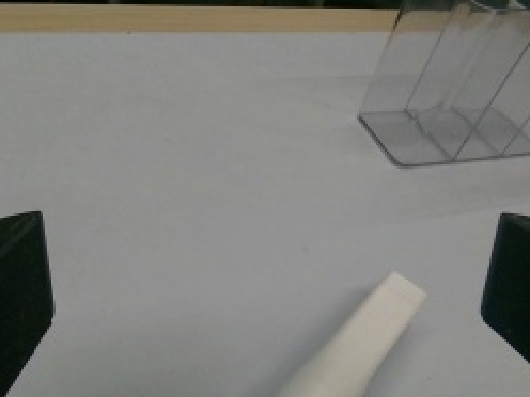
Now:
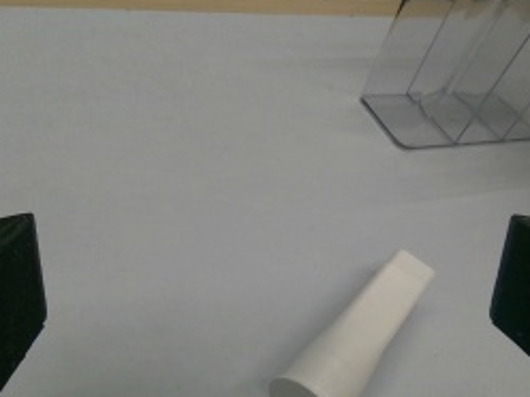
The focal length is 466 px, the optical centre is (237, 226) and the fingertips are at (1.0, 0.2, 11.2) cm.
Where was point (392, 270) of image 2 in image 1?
[382, 292]
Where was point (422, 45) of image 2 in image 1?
[419, 61]
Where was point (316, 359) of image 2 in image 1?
[303, 385]
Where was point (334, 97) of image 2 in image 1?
[331, 115]
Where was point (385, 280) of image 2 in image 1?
[376, 303]
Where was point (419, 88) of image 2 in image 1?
[417, 104]
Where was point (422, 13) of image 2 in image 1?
[417, 28]
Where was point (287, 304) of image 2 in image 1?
[279, 326]
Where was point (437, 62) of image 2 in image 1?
[434, 78]
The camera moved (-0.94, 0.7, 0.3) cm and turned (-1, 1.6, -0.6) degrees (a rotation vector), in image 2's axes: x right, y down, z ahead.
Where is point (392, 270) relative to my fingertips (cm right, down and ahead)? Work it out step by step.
Same point in image 1: (382, 292)
Lens distortion: small
With the camera's turn undone = (382, 292) rotated by (1, -1.6, 0.6) degrees = (367, 285)
Disparity in x = 367 - 392 = -25 px
Pixels from centre = 367 - 237 = 130 px
Depth = (focal length * move right - pixels from centre * move ahead) / disparity = (466 * (-0.94) - 130 * 0.3) / (-25) = (-438.04 - 39) / (-25) = -477.04 / (-25) = 19.1 cm
Right of the camera = (x - centre x) * depth / focal length = (392 - 237) * 19.1 / 466 = 6.4 cm
Down from the camera = (y - centre y) * depth / focal length = (270 - 226) * 19.1 / 466 = 1.8 cm
Offset = (right, down, depth) - fingertips = (6.4, 1.8, 19.1) - (1.0, 0.2, 11.2) = (5.4, 1.6, 7.9) cm
If I closed now, would that point be between the fingertips? no
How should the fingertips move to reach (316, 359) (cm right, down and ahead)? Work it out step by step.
Same point in image 1: (303, 385)
Lens distortion: small
With the camera's turn undone = (303, 385) rotated by (1, -1.6, 0.6) degrees = (288, 376)
Disparity in x = 288 - 316 = -28 px
Pixels from centre = 288 - 237 = 51 px
Depth = (focal length * move right - pixels from centre * move ahead) / disparity = (466 * (-0.94) - 51 * 0.3) / (-28) = (-438.04 - 15.3) / (-28) = -453.34 / (-28) = 16.2 cm
Right of the camera = (x - centre x) * depth / focal length = (316 - 237) * 16.2 / 466 = 2.7 cm
Down from the camera = (y - centre y) * depth / focal length = (359 - 226) * 16.2 / 466 = 4.6 cm
Offset = (right, down, depth) - fingertips = (2.7, 4.6, 16.2) - (1.0, 0.2, 11.2) = (1.7, 4.4, 5.0) cm
If I closed now, would that point be between the fingertips? no
